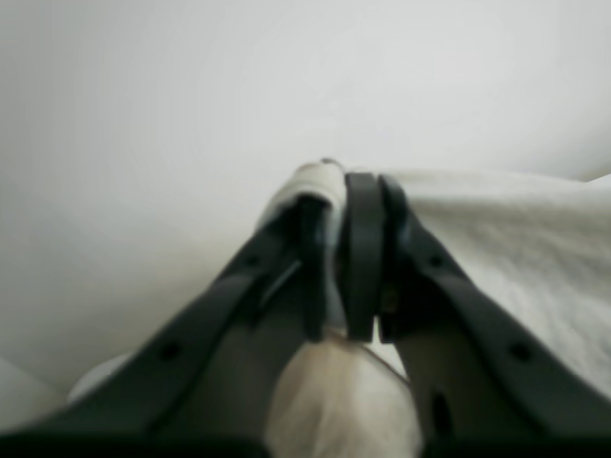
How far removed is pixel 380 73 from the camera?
0.50 meters

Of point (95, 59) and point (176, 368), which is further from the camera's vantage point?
point (95, 59)

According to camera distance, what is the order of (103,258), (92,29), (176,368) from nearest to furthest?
(176,368) → (92,29) → (103,258)

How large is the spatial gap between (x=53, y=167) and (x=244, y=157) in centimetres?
24.0

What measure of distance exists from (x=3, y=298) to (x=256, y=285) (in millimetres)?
747

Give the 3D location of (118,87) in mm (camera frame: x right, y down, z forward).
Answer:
(-218, -167, 486)

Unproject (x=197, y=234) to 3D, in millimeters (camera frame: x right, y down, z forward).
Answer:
(-162, 8, 625)

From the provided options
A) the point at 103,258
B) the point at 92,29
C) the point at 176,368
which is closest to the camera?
the point at 176,368

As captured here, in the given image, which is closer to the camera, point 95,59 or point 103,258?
point 95,59

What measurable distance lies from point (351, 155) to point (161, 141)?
0.26 m

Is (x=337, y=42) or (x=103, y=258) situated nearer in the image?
(x=337, y=42)

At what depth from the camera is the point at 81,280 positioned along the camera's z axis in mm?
660

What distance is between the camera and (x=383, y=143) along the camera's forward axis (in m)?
0.56

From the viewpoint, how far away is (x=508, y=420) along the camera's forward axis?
0.171 feet

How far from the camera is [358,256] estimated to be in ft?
0.32

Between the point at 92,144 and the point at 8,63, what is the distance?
114 mm

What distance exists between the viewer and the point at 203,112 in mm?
512

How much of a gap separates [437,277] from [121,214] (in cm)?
58.9

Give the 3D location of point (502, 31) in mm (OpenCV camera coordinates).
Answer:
(255, -257, 479)

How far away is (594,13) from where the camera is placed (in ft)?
1.54

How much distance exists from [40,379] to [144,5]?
704mm

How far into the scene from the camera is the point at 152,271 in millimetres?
664

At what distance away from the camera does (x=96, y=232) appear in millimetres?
607
